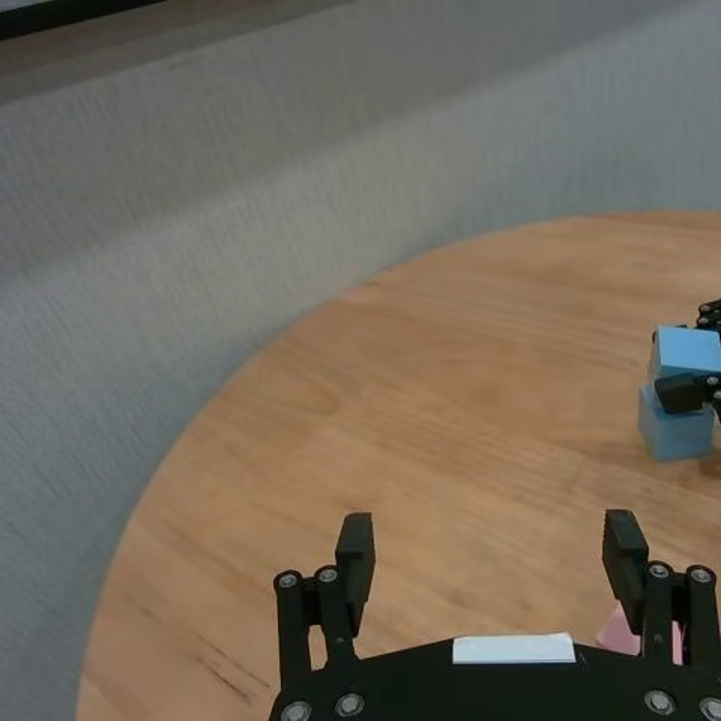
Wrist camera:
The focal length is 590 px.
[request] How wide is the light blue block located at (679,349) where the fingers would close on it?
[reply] I'd estimate 3.4 centimetres.
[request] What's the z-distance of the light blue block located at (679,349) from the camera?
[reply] The camera is 29.1 centimetres from the light blue block located at (679,349).
